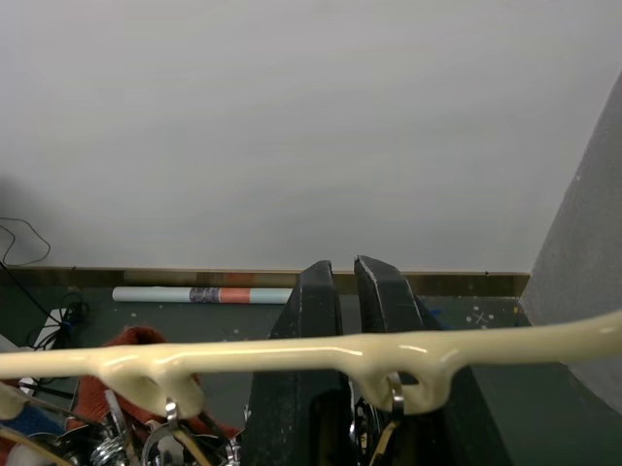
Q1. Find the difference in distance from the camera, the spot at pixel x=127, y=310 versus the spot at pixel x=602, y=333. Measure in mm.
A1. 1072mm

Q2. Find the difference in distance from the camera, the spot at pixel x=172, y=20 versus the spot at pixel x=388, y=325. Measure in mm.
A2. 631mm

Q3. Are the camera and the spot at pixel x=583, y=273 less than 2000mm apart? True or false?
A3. true

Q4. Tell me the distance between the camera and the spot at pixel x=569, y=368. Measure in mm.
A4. 885mm

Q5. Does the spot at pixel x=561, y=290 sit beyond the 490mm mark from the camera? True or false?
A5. true

